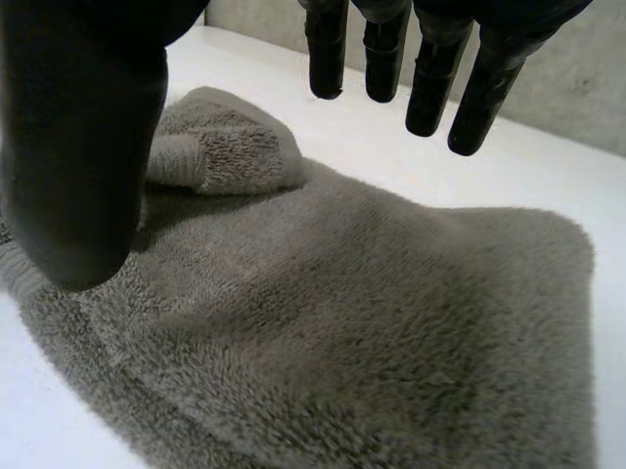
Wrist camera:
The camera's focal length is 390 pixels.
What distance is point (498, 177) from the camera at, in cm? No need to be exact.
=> Approx. 41cm
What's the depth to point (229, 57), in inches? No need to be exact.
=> Approx. 25in
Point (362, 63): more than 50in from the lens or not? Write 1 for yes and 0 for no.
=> 0
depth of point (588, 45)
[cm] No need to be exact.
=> Approx. 51cm
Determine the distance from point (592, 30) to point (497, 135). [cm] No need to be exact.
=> Approx. 18cm
